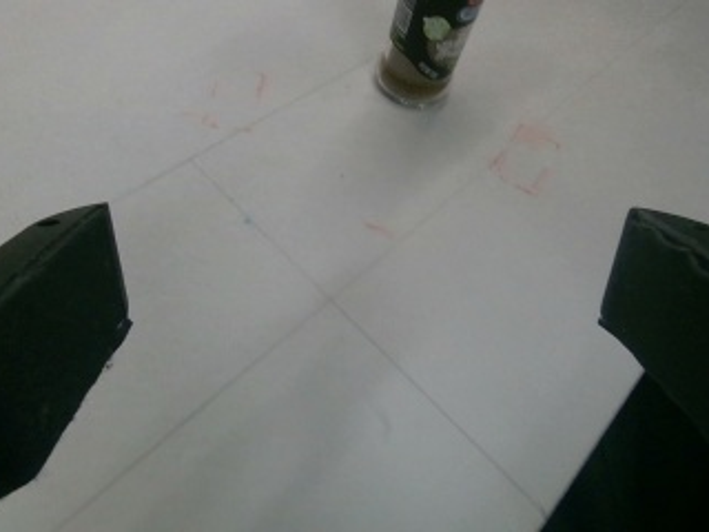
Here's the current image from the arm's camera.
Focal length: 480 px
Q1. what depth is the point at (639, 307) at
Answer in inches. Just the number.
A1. 3.2

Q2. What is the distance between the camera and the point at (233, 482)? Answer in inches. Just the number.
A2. 6.1

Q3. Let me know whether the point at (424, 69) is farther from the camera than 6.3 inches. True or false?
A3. True.

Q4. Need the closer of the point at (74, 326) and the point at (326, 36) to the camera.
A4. point at (74, 326)

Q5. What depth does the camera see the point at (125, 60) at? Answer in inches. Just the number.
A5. 9.4

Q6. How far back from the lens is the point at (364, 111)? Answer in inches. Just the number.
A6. 9.8

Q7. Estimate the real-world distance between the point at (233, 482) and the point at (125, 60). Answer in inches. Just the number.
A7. 8.2

